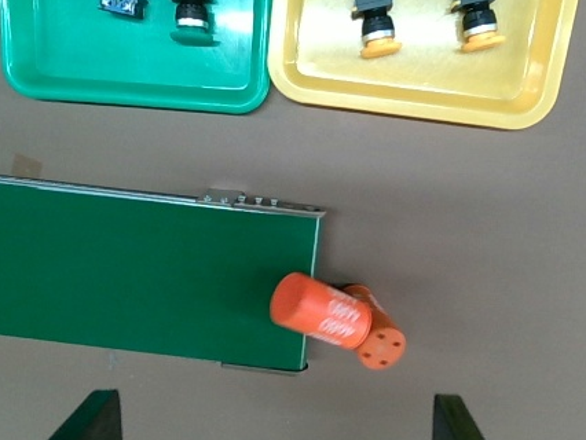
> What distance separates the spot at (73, 433) from the camera? Give it in cm.
13
> Does the camera see the spot at (139, 263) at a greater distance than the spot at (366, 384)? Reply YES or NO.
NO
> Judging by depth only, is the spot at (2, 220) nearer to the viewer than the spot at (54, 418)? Reply YES or NO.
YES
> Give me the depth of the spot at (381, 270). Give it in cm.
55
> What's the depth of the spot at (564, 198) in this frame? Give it in cm.
52
